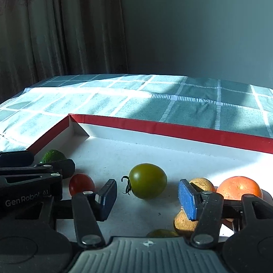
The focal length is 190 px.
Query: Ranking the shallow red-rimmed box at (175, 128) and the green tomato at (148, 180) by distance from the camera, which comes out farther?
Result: The shallow red-rimmed box lies farther out.
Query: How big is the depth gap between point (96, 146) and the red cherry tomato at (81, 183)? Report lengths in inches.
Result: 3.5 in.
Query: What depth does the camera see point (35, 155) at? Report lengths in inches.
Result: Roughly 8.9 in.
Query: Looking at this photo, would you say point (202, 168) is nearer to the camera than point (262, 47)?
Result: Yes
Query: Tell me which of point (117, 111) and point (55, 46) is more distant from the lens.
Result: point (55, 46)
